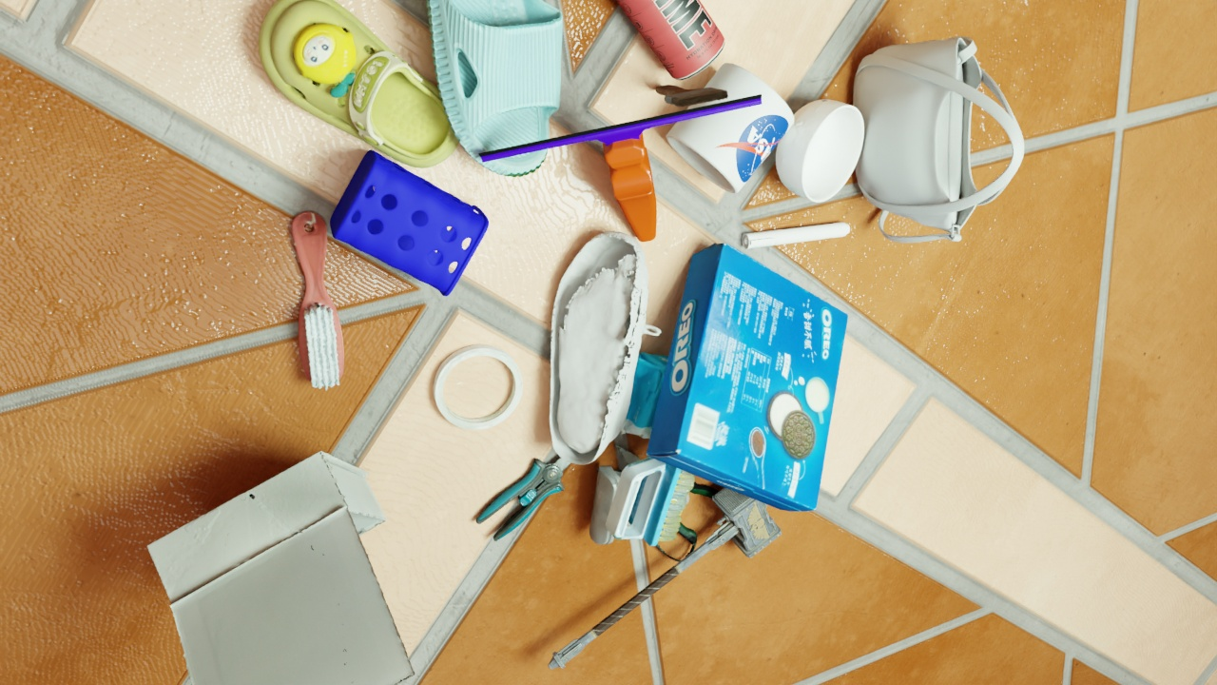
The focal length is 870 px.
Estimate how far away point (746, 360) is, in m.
0.909
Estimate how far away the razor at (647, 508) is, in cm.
100.5
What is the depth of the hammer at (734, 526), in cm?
104.2
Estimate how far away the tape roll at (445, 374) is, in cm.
91.4
